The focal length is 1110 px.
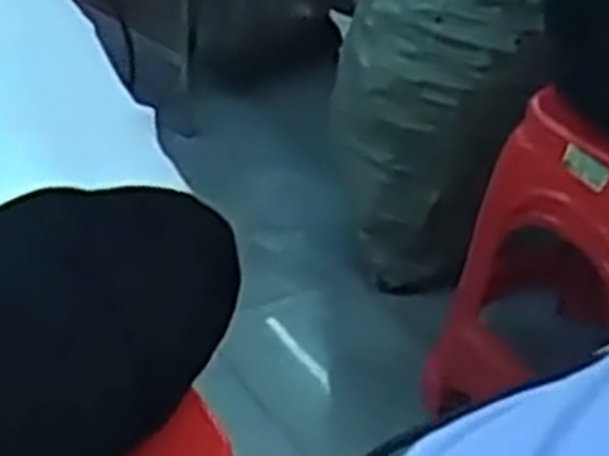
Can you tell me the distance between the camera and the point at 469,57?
5.378ft

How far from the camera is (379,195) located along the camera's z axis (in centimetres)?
173.3

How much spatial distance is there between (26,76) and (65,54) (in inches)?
1.56

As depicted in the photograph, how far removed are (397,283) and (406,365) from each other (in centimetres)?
13.2

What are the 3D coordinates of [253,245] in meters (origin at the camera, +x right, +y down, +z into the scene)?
(-0.080, 0.028, 1.742)

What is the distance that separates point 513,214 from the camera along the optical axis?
4.455 ft

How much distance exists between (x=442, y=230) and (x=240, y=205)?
0.30 meters

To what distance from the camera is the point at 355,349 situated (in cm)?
177.4

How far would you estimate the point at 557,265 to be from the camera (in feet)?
5.25

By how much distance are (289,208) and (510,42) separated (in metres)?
0.40

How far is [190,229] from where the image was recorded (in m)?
0.88

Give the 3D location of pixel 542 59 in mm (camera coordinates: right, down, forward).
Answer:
(328, -242, 1669)

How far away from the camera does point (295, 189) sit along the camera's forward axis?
1749 mm

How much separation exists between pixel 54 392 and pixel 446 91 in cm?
100.9

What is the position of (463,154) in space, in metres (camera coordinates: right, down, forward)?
(0.230, -0.113, 1.755)

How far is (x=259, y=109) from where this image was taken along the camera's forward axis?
1934mm

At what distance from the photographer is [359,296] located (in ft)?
5.74

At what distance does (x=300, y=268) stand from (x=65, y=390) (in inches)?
37.91
